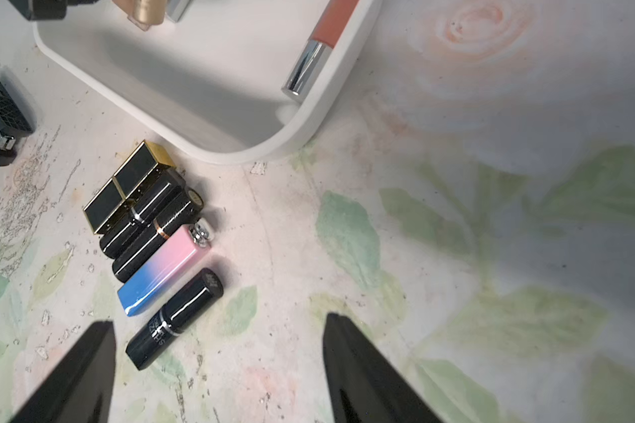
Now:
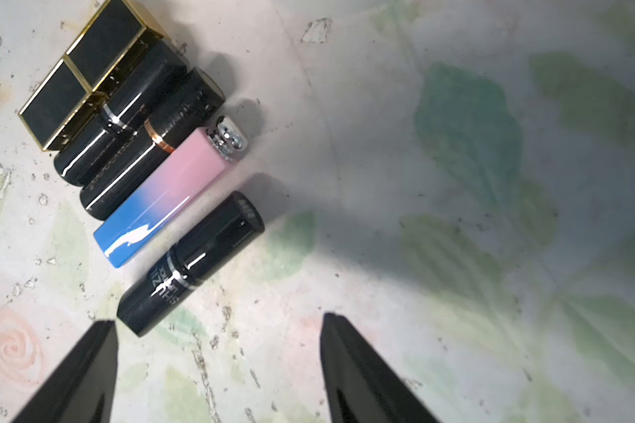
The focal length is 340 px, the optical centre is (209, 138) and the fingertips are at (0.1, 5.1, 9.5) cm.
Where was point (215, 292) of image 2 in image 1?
[192, 343]
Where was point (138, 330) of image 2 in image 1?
[139, 365]
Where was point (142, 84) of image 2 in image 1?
[155, 194]
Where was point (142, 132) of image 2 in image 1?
[152, 225]
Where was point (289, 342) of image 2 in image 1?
[239, 386]
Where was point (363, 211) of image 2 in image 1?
[286, 287]
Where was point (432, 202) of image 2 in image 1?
[328, 284]
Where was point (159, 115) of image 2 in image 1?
[162, 216]
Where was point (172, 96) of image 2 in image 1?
[170, 203]
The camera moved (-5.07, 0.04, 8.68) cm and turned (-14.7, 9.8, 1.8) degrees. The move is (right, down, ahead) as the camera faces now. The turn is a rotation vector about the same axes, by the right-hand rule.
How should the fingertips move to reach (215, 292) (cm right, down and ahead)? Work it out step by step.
Same point in image 1: (192, 343)
Lens distortion: small
With the camera's turn undone = (192, 343) rotated by (14.7, -9.8, -1.8) degrees = (142, 242)
Parallax in x = 142 − 215 = -73 px
Pixels from centre = 142 − 209 = -67 px
Depth = (focal length × move right − pixels from centre × move ahead) / parallax = (340 × (-5.07) − (-67) × 8.68) / (-73) = (-1723.8 − (-581.56)) / (-73) = -1142.24 / (-73) = 15.6 cm
Right of the camera ≈ 0.2 cm
Down from the camera ≈ 6.6 cm
From the fingertips = (right, down, depth) − fingertips = (0.2, 6.6, 15.6) − (0.1, 5.1, 9.5) = (0.1, 1.5, 6.1) cm
Between the fingers? no
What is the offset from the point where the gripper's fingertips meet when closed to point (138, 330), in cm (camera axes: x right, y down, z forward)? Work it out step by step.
Same point in image 1: (139, 365)
Lens distortion: small, but non-square pixels can throw off triangulation
Depth ≈ 15.2 cm
Right of the camera ≈ -3.2 cm
Down from the camera ≈ 8.0 cm
From the fingertips = (right, down, depth) − fingertips = (-3.2, 8.0, 15.2) − (0.1, 5.1, 9.5) = (-3.3, 2.9, 5.7) cm
Between the fingers? no
